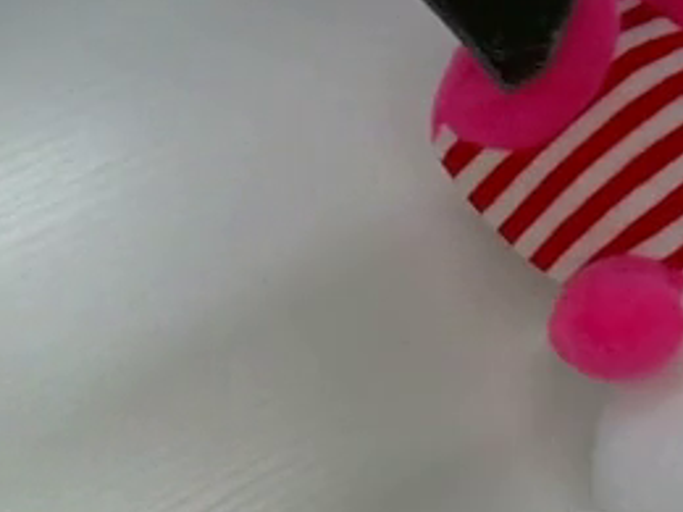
Is the point at (584, 321) further away from the camera than the point at (392, 164)? Yes or no? no
Is it more than 20 cm from the camera to the point at (313, 74)? Yes or no? yes
What's the distance to the point at (124, 169) from the camera position? Reply in plain English. Close to 33.5 cm.
